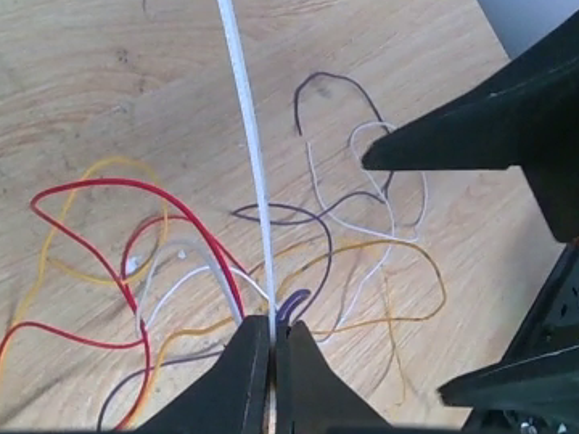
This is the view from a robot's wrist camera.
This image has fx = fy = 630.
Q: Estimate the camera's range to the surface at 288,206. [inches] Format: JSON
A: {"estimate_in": 17.0}
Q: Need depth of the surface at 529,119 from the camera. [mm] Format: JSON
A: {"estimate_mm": 236}
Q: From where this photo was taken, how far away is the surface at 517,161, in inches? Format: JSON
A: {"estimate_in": 10.3}
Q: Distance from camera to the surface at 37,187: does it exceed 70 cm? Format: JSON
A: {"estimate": false}
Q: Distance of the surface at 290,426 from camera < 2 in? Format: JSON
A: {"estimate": false}
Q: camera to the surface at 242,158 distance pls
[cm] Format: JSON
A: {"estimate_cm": 41.7}
